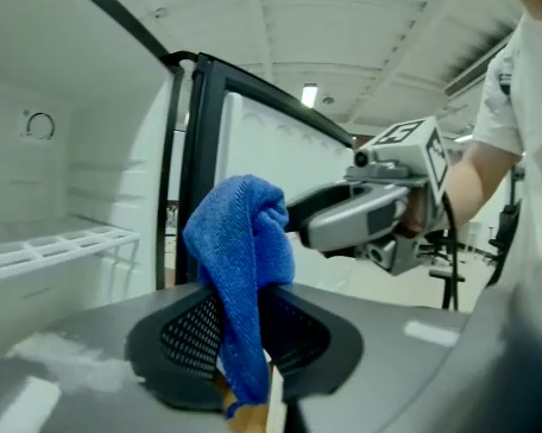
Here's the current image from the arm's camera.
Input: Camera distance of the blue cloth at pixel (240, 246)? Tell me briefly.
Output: Somewhere near 9.4 centimetres.
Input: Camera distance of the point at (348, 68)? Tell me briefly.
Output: Somewhere near 208.0 centimetres.
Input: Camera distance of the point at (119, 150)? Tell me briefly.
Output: Somewhere near 15.6 centimetres.
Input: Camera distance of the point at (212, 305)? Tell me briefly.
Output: Somewhere near 9.0 centimetres.
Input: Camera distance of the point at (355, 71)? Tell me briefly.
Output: Somewhere near 214.8 centimetres.
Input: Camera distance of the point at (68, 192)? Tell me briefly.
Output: Somewhere near 17.1 centimetres.
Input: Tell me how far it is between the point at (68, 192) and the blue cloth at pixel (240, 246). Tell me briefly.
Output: Best guess: 30.9 centimetres.
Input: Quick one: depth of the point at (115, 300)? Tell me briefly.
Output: Estimated at 18.8 centimetres.
